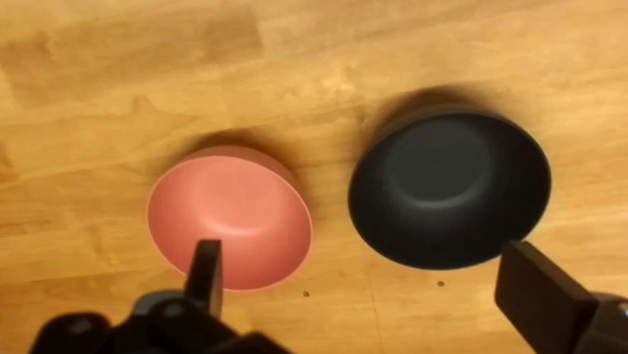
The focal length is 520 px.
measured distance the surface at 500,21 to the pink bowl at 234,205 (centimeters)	31.3
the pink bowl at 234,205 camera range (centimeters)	56.9
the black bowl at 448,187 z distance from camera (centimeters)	53.9
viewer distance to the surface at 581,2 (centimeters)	44.4
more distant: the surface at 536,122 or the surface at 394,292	surface at 394,292
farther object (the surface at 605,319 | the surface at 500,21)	surface at 500,21
